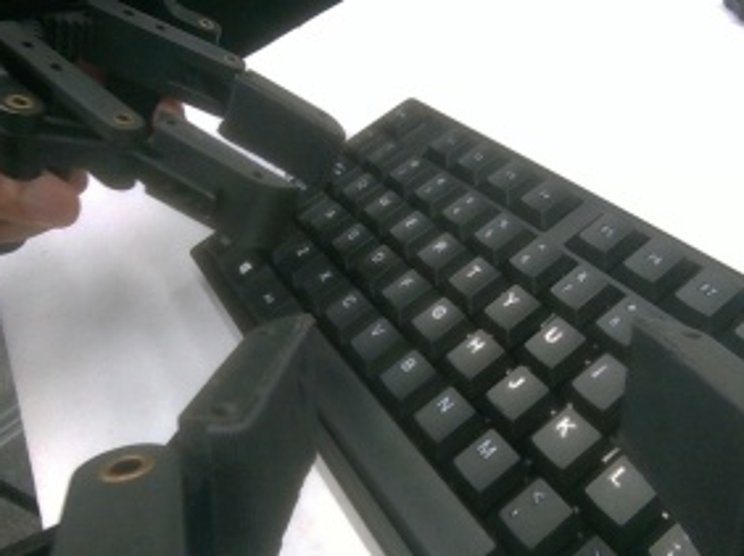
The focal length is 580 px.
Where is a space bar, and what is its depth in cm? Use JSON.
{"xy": [449, 541], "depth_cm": 14.2}
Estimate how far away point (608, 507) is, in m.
0.135
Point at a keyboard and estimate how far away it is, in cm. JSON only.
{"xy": [476, 278], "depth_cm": 19.0}
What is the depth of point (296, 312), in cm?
20.8
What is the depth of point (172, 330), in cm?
24.6
